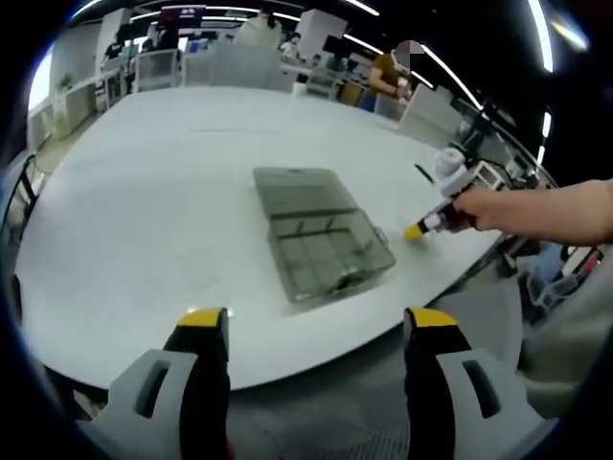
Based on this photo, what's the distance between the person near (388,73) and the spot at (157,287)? Roughly 190.8 cm
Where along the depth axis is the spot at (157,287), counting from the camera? Roughly 18.9 cm
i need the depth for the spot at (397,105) Roughly 138.1 cm
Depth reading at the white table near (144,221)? Roughly 23.7 cm
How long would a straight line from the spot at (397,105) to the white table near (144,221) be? Roughly 176.8 cm
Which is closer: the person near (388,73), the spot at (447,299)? The spot at (447,299)
